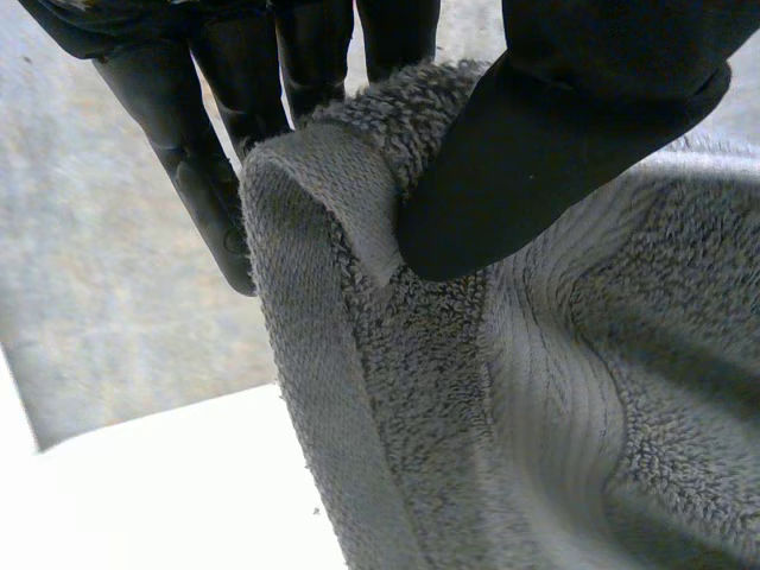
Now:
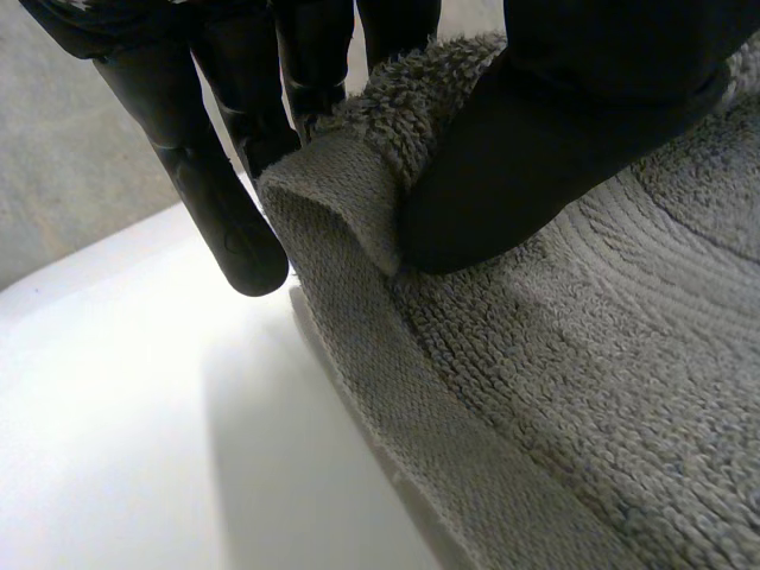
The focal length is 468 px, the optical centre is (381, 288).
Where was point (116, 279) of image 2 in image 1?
[140, 472]
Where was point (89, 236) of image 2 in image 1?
[136, 413]
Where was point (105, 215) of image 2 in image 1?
[154, 399]
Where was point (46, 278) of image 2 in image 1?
[91, 446]
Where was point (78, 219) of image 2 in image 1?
[134, 398]
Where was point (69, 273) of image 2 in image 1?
[109, 448]
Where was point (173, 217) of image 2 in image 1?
[205, 416]
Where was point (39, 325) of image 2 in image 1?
[68, 501]
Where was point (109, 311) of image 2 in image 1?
[123, 508]
